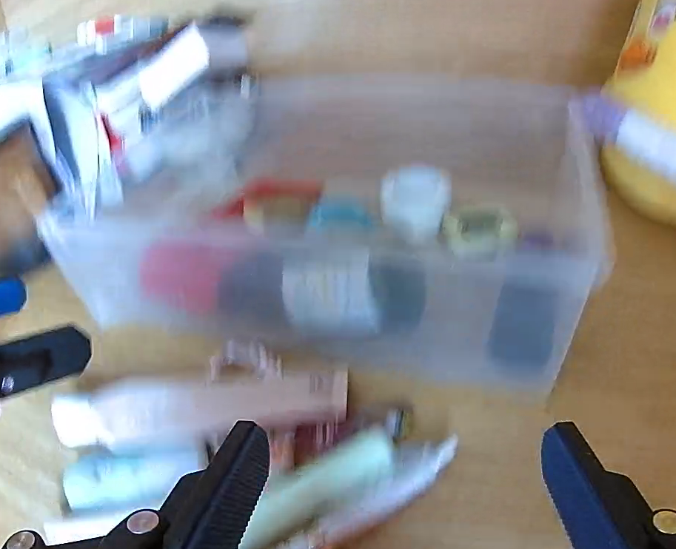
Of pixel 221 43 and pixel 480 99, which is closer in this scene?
pixel 480 99

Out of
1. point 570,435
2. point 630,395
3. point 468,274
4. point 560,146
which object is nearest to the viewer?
point 570,435

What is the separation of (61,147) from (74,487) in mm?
290

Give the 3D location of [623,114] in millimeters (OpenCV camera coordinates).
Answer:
(138, -84, 186)

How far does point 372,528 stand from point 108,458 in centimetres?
11.3

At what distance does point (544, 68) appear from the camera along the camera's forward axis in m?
0.315

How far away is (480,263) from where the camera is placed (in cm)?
13.1

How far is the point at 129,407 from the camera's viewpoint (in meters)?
0.182

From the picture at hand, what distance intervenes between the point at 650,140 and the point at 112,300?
0.294m

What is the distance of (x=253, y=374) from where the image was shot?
203mm

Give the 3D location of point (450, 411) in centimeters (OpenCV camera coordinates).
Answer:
(4.4, 5.4, 17.1)

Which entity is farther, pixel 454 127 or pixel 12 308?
pixel 454 127

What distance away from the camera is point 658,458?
0.132 m

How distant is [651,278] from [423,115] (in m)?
0.164

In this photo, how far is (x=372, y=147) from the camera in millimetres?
294

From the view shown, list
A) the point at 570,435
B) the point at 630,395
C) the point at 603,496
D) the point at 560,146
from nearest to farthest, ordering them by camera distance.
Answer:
the point at 603,496, the point at 570,435, the point at 630,395, the point at 560,146

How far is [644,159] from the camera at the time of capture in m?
0.181

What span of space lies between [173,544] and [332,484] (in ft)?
0.292

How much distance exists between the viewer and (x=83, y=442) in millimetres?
189

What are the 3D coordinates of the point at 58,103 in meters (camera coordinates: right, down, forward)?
(-0.231, -0.141, 0.304)

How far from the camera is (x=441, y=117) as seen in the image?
0.859ft

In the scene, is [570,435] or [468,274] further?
[468,274]

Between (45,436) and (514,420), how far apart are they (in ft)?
0.756
